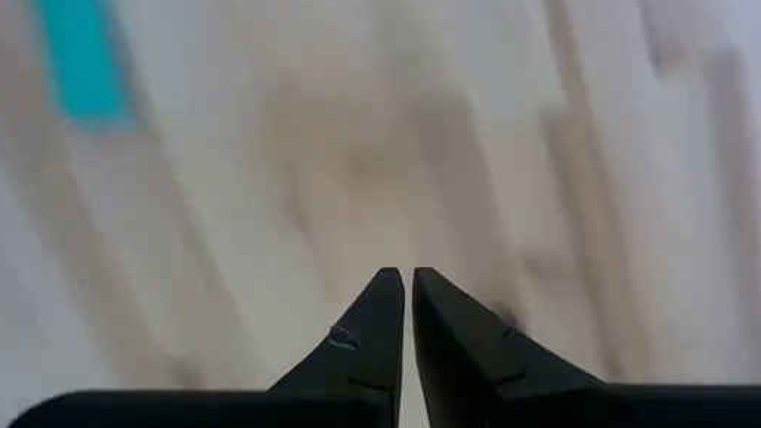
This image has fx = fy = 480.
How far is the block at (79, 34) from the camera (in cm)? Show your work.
True span ≈ 3.2 cm
Edge pixels: (44, 43), (114, 27)
Apparent span = √((114 - 44)² + (43 - 27)²) = 72 px
Depth = focal length · true span / apparent span = 480 · 3.2 / 72 = 21.3 cm
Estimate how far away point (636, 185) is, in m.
0.232
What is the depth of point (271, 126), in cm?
22.1
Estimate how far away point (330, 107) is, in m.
0.220
